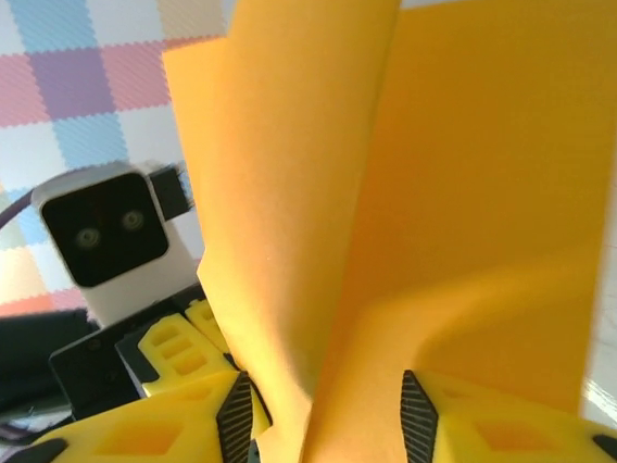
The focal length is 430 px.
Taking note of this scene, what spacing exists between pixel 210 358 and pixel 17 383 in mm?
141

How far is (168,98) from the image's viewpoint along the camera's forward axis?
61.5cm

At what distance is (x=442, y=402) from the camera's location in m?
0.073

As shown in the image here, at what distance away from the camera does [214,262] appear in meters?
0.114

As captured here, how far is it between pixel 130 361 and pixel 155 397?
0.081 m

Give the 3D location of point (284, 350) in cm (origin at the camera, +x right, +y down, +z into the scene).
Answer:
(-0.6, 3.0, 10.7)

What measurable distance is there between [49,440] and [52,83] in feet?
2.045

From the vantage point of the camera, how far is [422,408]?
77 millimetres

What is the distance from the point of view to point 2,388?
0.216 metres

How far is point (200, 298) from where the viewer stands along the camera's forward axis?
0.599 feet

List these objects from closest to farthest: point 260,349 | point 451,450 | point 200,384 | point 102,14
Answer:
point 451,450
point 200,384
point 260,349
point 102,14

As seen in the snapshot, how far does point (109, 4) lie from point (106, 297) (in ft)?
1.704

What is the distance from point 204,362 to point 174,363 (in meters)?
0.010

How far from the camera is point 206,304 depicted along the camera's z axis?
175mm

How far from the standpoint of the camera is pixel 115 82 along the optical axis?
587 mm

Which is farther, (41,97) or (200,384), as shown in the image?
(41,97)

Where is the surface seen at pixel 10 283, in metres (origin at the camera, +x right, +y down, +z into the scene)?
(-0.420, 0.073, 0.607)

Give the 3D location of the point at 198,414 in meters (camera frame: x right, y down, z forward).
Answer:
(-0.018, 0.030, 0.071)

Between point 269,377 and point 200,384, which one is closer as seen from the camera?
point 200,384

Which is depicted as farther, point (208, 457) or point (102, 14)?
point (102, 14)

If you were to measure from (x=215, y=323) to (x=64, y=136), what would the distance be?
1.792 feet

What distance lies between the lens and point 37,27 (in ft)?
1.764

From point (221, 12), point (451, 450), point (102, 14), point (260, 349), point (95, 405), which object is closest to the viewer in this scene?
point (451, 450)
